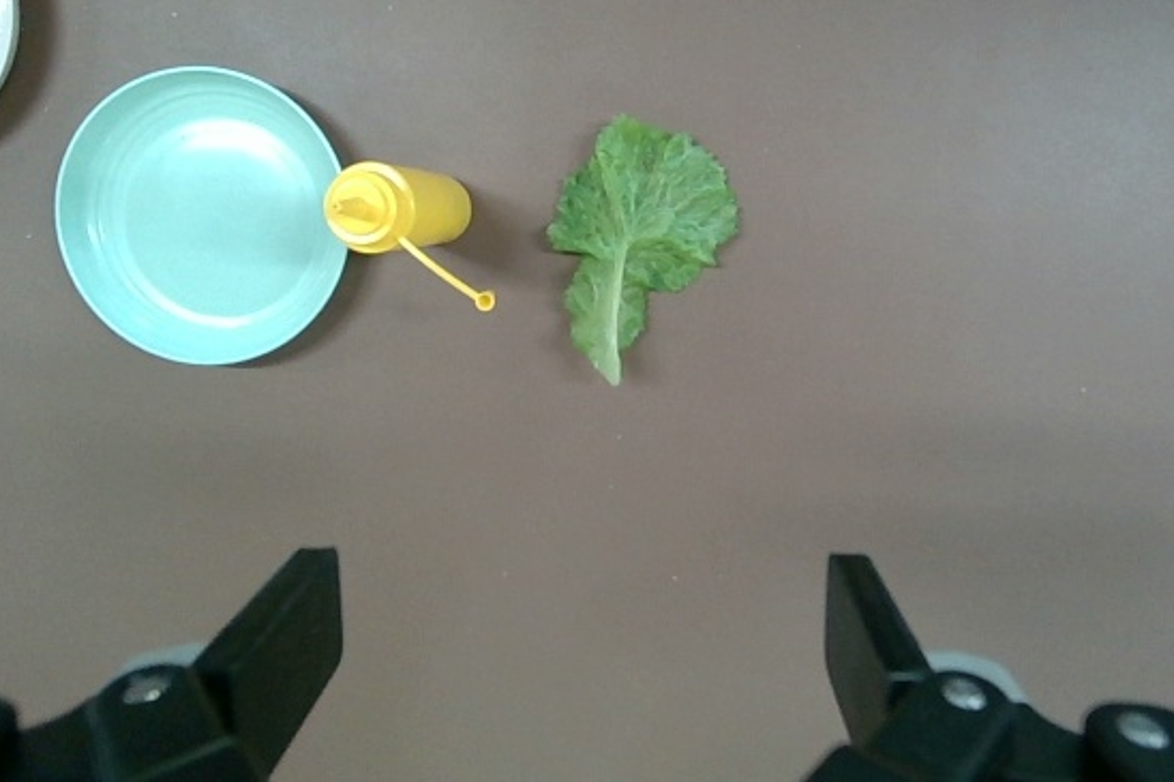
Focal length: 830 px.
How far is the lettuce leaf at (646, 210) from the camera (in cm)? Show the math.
True size ≈ 14.1 cm
Opposite edges: (567, 308), (700, 145)
Size in pixels = √((700 − 567)² + (308 − 145)²) = 210 px
Distance = focal length × true size ÷ size in pixels = 830 × 14.1 ÷ 210 = 55.7 cm
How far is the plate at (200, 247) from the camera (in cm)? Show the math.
True size ≈ 19.9 cm
Opposite edges: (201, 67), (201, 363)
Size in pixels = 363 − 67 = 296 px
Distance = focal length × true size ÷ size in pixels = 830 × 19.9 ÷ 296 = 55.8 cm
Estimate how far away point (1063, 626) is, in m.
0.59
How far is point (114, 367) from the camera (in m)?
0.58
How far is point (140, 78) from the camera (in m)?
0.54
